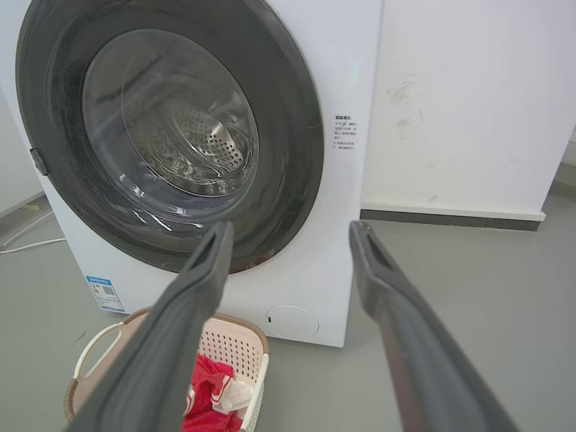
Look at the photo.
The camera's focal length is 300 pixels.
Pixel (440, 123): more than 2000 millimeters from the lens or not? No.
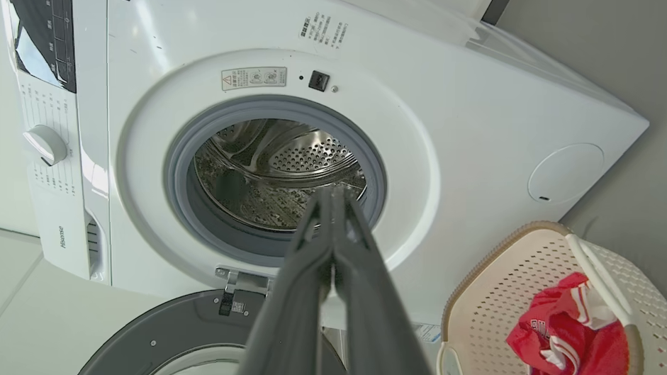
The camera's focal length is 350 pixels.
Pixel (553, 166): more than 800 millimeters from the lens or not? No.
